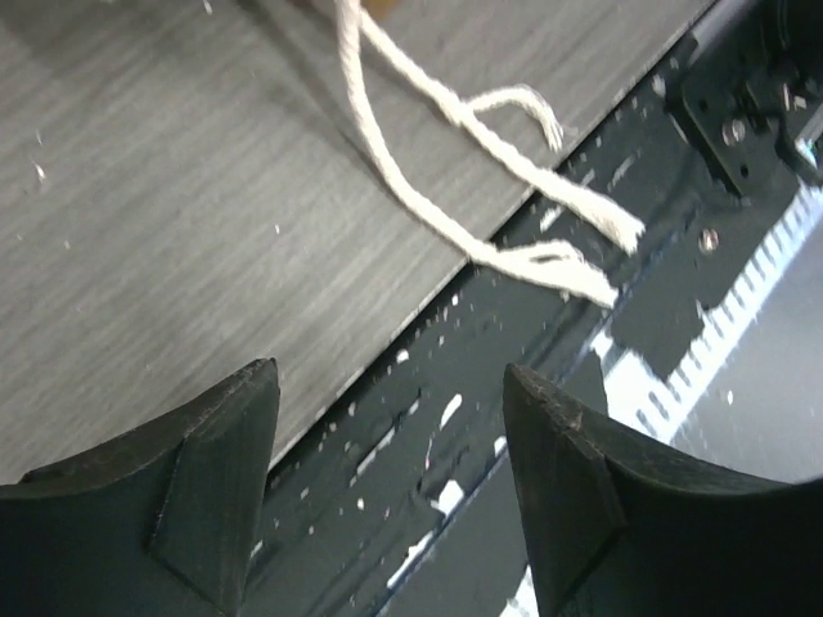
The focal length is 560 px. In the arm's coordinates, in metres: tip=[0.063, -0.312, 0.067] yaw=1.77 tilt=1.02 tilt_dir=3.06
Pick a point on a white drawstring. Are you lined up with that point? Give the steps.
White drawstring: at (548, 264)
Spot straight below the gripper: (329, 374)
Error right in the picture ≈ 0.092 m
Error up in the picture ≈ 0.045 m
Picture right, in the arm's axes = (cos(yaw), sin(yaw)) = (cos(1.77), sin(1.77)) = (-0.198, 0.980)
Picture up, in the arm's axes = (-sin(yaw), cos(yaw)) = (-0.980, -0.198)
Move = error right * picture right + error up * picture up = 0.092 * (-0.198, 0.980) + 0.045 * (-0.980, -0.198) = (-0.062, 0.081) m
Target = tip + move = (0.063, -0.312) + (-0.062, 0.081) = (0.001, -0.231) m
Distance to move = sqrt((-0.062)^2 + 0.081^2) = 0.102 m
Lined up (within 0.02 m)? 0.102 >= 0.02, so no
